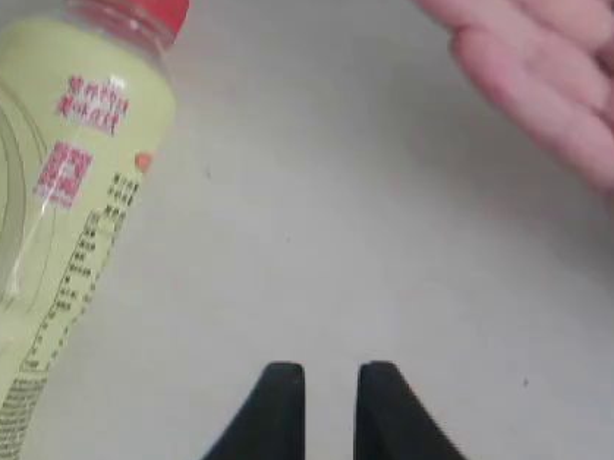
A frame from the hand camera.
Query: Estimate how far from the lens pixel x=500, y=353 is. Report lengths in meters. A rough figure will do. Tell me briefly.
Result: The depth of pixel x=500, y=353 is 0.28 meters.
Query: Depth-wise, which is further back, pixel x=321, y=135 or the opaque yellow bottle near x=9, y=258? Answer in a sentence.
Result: Of pixel x=321, y=135 and the opaque yellow bottle near x=9, y=258, the one with the larger depth is pixel x=321, y=135.
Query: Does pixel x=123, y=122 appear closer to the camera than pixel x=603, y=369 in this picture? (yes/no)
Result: yes
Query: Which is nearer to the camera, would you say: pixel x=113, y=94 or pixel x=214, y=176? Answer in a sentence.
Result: Comparing pixel x=113, y=94 with pixel x=214, y=176, the nearer to the camera is pixel x=113, y=94.
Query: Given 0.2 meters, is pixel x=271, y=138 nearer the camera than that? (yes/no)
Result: no
